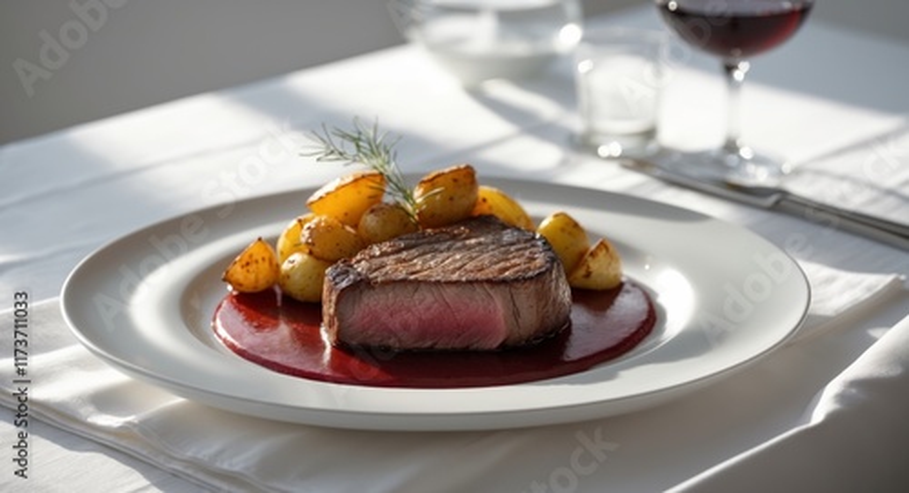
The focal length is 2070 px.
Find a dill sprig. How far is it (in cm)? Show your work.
Location: (366, 155)
Endpoints: (322, 126), (417, 201)
Apparent size = √((417 - 322)² + (201 - 126)²) = 121 px
Real size ≈ 5.5 cm
Depth = focal length × real size / apparent size = 2070 × 5.5 / 121 = 94.1 cm
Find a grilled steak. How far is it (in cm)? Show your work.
Location: (448, 290)
Endpoints: (322, 301), (566, 281)
Apparent size = √((566 - 322)² + (301 - 281)²) = 245 px
Real size ≈ 9.4 cm
Depth = focal length × real size / apparent size = 2070 × 9.4 / 245 = 79.4 cm
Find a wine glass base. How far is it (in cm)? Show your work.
Location: (731, 166)
Endpoints: (669, 160), (788, 170)
Apparent size = √((788 - 669)² + (170 - 160)²) = 119 px
Real size ≈ 6.1 cm
Depth = focal length × real size / apparent size = 2070 × 6.1 / 119 = 106.1 cm
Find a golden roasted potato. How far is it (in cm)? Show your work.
Location: (348, 197)
Endpoints: (311, 210), (384, 182)
Apparent size = √((384 - 311)² + (210 - 182)²) = 78 px
Real size ≈ 3.2 cm
Depth = focal length × real size / apparent size = 2070 × 3.2 / 78 = 84.9 cm
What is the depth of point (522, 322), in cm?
79.7
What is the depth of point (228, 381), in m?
0.759
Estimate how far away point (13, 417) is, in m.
0.779
